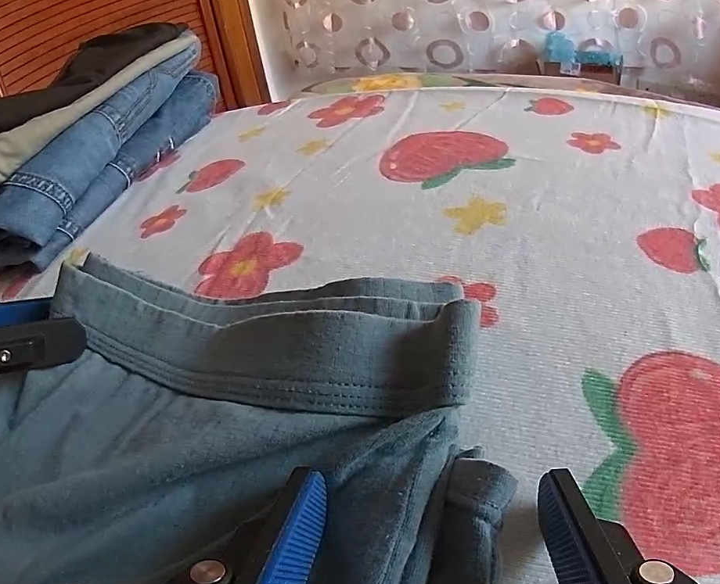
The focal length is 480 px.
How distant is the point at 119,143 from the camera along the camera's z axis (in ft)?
1.149

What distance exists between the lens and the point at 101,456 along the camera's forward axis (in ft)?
0.483

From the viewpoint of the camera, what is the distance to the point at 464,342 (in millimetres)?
145

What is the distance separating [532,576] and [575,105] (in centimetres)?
35.4

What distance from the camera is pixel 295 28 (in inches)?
78.23

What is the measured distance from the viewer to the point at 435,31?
5.878 ft

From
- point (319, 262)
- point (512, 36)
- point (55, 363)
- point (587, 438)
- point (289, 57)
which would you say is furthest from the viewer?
point (289, 57)

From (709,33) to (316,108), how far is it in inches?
69.63

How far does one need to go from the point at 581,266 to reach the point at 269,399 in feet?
0.437

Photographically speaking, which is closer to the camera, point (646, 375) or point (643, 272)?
point (646, 375)

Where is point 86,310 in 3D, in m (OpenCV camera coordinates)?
(-0.117, 0.004, 0.186)

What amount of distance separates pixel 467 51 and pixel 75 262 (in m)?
1.876

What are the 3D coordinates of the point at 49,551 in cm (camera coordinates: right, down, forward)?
(-10.6, 7.8, 11.9)

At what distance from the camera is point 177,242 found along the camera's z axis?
11.30 inches

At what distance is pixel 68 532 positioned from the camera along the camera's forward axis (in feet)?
0.407

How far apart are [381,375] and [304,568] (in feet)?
0.217

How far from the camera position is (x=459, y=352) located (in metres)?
0.143

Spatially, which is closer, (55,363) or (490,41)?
(55,363)

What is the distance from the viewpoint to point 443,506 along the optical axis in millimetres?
114

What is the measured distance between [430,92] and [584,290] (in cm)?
29.3

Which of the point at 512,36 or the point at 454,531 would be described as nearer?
the point at 454,531

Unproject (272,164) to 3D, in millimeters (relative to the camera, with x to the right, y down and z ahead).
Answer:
(-64, -93, 344)

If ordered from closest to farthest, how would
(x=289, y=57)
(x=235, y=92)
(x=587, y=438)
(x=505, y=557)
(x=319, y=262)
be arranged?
(x=505, y=557), (x=587, y=438), (x=319, y=262), (x=235, y=92), (x=289, y=57)
